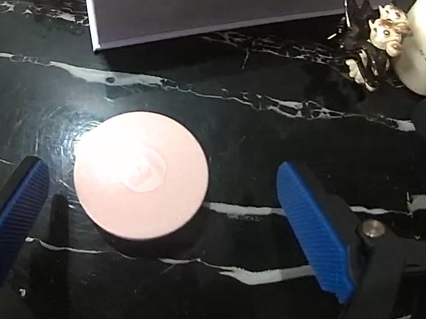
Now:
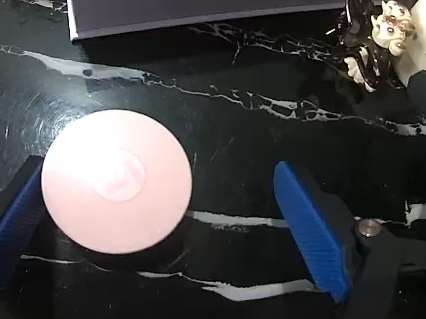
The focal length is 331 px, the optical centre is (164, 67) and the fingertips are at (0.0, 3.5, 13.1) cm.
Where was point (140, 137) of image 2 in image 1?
[160, 135]
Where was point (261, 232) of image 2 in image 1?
[272, 221]
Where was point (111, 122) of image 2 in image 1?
[133, 123]
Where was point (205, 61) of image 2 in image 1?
[217, 67]
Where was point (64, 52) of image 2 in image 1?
[88, 61]
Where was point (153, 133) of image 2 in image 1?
[172, 131]
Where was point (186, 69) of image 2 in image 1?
[200, 74]
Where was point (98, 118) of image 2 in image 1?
[121, 120]
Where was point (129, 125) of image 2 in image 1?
[149, 125]
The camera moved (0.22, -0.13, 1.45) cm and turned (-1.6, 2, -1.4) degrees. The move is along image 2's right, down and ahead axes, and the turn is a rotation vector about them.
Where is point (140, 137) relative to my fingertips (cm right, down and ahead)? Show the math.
Match in image 1: (160, 135)
Lens distortion: small
With the camera's turn undone = (160, 135) rotated by (1.6, -2, 1.4) degrees = (147, 125)
Disparity in y = 125 - 137 = -12 px
Pixels from centre = 125 - 67 = 58 px
Depth = (focal length · move down - pixels from centre · move ahead) / disparity = (331 · (-0.13) - 58 · 1.45) / (-12) = (-43.03 - 84.1) / (-12) = -127.13 / (-12) = 10.6 cm
Right of the camera = (x - centre x) · depth / focal length = (140 - 164) · 10.6 / 331 = -0.8 cm
Down from the camera = (y - centre y) · depth / focal length = (137 - 67) · 10.6 / 331 = 2.2 cm
Offset = (right, down, depth) - fingertips = (-0.8, 2.2, 10.6) - (0.0, 3.5, 13.1) = (-0.8, -1.3, -2.5) cm
Would the fingertips close on that exact spot? maybe
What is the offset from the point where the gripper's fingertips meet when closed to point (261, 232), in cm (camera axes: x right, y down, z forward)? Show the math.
Match in image 1: (272, 221)
Lens distortion: noticeable, but triangulation still works here
With the camera's turn undone = (272, 221) rotated by (1.6, -2, 1.4) degrees = (255, 211)
Disparity in y = 211 - 232 = -21 px
Pixels from centre = 211 - 67 = 144 px
Depth = (focal length · move down - pixels from centre · move ahead) / disparity = (331 · (-0.13) - 144 · 1.45) / (-21) = (-43.03 - 208.8) / (-21) = -251.83 / (-21) = 12.0 cm
Right of the camera ≈ 4.0 cm
Down from the camera ≈ 6.8 cm
Offset = (right, down, depth) - fingertips = (4.0, 6.8, 12.0) - (0.0, 3.5, 13.1) = (4.0, 3.3, -1.1) cm
Would the fingertips close on that exact spot? no
